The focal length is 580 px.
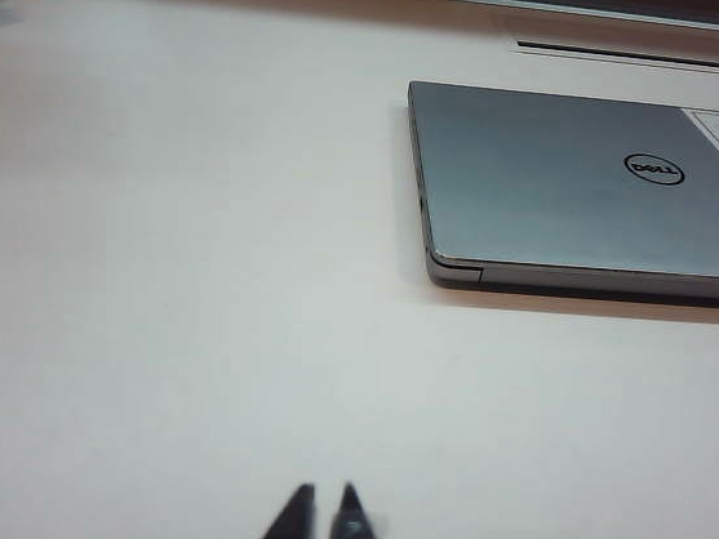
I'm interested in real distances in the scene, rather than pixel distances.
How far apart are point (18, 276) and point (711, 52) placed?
72.1cm

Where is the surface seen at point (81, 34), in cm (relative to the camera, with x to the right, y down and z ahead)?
(-24.2, -20.6, 52.7)

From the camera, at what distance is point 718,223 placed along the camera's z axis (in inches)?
13.65

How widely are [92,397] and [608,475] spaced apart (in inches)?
8.39

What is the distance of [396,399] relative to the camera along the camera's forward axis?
256 mm

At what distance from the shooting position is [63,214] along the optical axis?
0.34 m

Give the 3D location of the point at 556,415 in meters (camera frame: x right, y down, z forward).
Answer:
(0.087, 0.065, 0.256)

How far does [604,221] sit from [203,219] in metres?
0.23

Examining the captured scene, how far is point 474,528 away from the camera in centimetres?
21.5

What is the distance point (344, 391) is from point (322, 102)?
285 mm

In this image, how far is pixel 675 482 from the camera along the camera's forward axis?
0.771 ft

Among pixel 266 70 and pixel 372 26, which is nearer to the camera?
pixel 266 70

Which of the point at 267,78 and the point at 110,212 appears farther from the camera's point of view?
the point at 267,78

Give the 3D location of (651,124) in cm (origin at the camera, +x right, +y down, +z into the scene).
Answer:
(22.5, -11.2, 44.6)

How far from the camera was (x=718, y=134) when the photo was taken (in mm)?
443

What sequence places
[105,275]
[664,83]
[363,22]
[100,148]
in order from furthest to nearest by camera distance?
[363,22], [664,83], [100,148], [105,275]

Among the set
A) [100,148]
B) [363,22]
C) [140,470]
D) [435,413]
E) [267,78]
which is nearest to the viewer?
[140,470]

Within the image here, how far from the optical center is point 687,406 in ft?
0.87

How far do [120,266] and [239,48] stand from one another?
0.30 meters

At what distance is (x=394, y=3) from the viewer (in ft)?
2.23

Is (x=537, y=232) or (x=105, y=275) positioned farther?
(x=537, y=232)

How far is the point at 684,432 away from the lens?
0.25 m

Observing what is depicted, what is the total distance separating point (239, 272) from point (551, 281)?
0.543 feet
